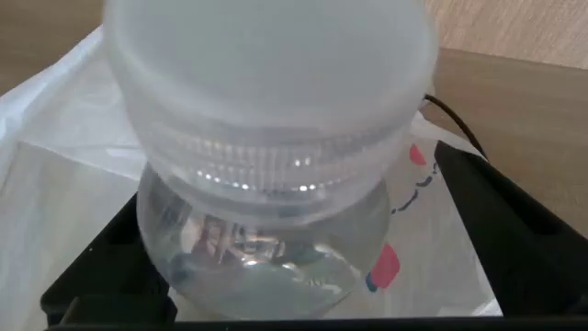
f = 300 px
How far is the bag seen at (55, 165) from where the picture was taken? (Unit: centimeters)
18.2 cm.
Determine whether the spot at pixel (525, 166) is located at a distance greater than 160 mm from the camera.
Yes.
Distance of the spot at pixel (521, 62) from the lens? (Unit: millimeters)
316 mm.
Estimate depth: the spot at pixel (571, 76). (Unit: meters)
0.302 m.
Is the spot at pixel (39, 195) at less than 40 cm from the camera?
Yes.
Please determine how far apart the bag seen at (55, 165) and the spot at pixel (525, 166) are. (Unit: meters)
0.340 m.
